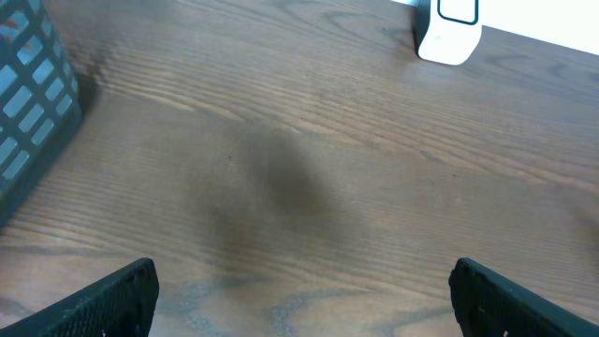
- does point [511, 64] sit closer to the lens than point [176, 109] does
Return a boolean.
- false
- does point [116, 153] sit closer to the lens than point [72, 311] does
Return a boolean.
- false
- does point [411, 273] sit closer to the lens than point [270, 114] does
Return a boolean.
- true
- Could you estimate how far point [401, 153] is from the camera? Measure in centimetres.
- Somewhere near 41.1 cm.
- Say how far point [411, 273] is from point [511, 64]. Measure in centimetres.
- That's roughly 45.8 cm.
